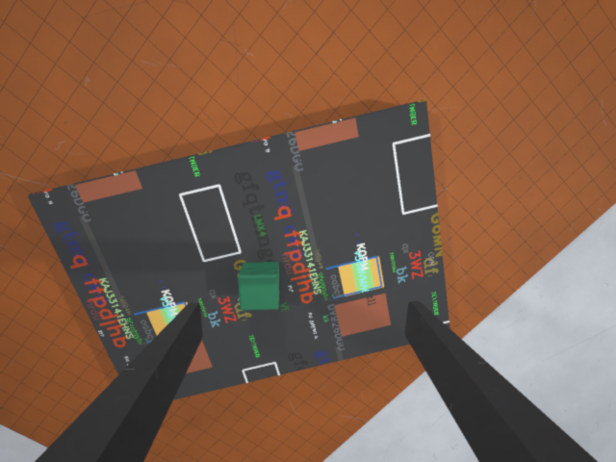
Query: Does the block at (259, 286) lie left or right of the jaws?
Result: left
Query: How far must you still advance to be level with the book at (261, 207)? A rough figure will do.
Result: about 7 centimetres
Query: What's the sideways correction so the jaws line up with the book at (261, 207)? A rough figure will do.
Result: left: 2 centimetres
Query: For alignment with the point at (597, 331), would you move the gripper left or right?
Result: right
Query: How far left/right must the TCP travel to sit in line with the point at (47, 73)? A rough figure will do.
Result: left: 14 centimetres
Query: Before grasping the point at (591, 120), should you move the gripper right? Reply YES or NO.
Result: YES
